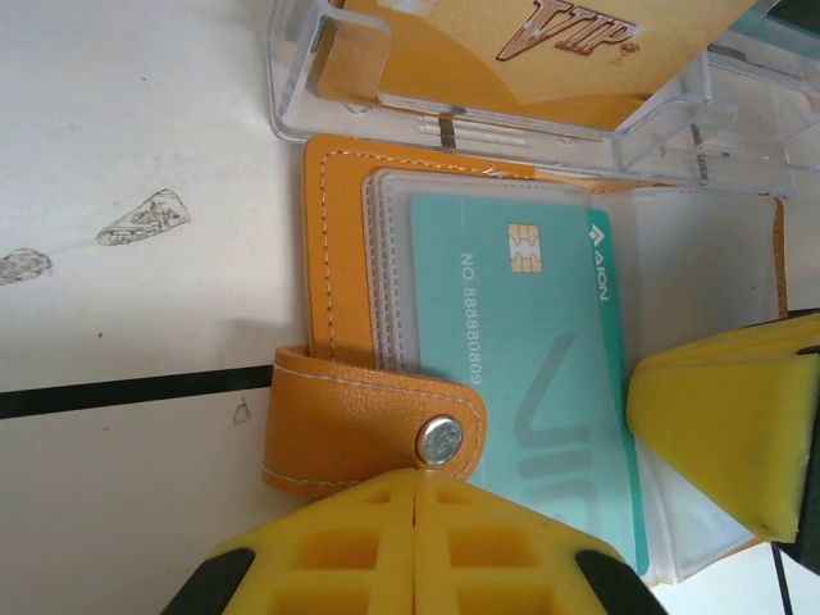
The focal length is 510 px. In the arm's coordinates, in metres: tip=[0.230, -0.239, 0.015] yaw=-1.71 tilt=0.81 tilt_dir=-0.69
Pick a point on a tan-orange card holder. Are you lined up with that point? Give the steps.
Tan-orange card holder: pixel (340, 256)
Where the gripper would land if lowered vertically: (396, 489)
Offset right in the picture ≈ -0.015 m
Offset up in the picture ≈ 0.043 m
Picture right, in the arm's axes = (cos(yaw), sin(yaw)) = (cos(-1.71), sin(-1.71)) = (-0.139, -0.990)
Picture up, in the arm's axes = (-sin(yaw), cos(yaw)) = (0.990, -0.139)
Move = offset right × picture right + offset up × picture up = -0.015 × (-0.139, -0.990) + 0.043 × (0.990, -0.139) = (0.045, 0.009) m
New position = tip + move = (0.230, -0.239) + (0.045, 0.009) = (0.275, -0.230) m
Distance to move = √(0.045² + 0.009²) = 0.046 m
Lined up (within 0.02 m)? 0.046 ≥ 0.02, so no
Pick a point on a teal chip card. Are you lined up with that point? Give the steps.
Teal chip card: pixel (537, 360)
Where the gripper would land if lowered vertically: (396, 489)
Offset right in the picture ≈ 0.029 m
Offset up in the picture ≈ 0.026 m
Picture right, in the arm's axes = (cos(yaw), sin(yaw)) = (cos(-1.71), sin(-1.71)) = (-0.139, -0.990)
Picture up, in the arm's axes = (-sin(yaw), cos(yaw)) = (0.990, -0.139)
Move = offset right × picture right + offset up × picture up = 0.029 × (-0.139, -0.990) + 0.026 × (0.990, -0.139) = (0.022, -0.032) m
New position = tip + move = (0.230, -0.239) + (0.022, -0.032) = (0.252, -0.271) m
Distance to move = √(0.022² + (-0.032)²) = 0.039 m
Lined up (within 0.02 m)? 0.039 ≥ 0.02, so no
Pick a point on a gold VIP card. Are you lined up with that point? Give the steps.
Gold VIP card: pixel (565, 39)
Where the gripper would land if lowered vertically: (396, 489)
Offset right in the picture ≈ 0.025 m
Offset up in the picture ≈ 0.090 m
Picture right, in the arm's axes = (cos(yaw), sin(yaw)) = (cos(-1.71), sin(-1.71)) = (-0.139, -0.990)
Picture up, in the arm's axes = (-sin(yaw), cos(yaw)) = (0.990, -0.139)
Move = offset right × picture right + offset up × picture up = 0.025 × (-0.139, -0.990) + 0.090 × (0.990, -0.139) = (0.086, -0.037) m
New position = tip + move = (0.230, -0.239) + (0.086, -0.037) = (0.316, -0.276) m
Distance to move = √(0.086² + (-0.037)²) = 0.094 m
Lined up (within 0.02 m)? 0.094 ≥ 0.02, so no
